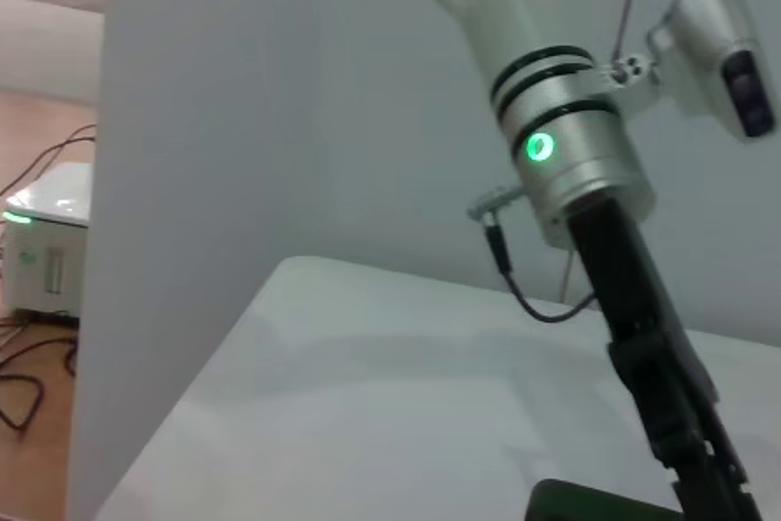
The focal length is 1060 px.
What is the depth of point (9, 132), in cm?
338.4
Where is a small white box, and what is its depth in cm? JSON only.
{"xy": [48, 234], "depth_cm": 218.7}
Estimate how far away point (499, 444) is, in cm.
61.8
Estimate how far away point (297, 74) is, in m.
0.81
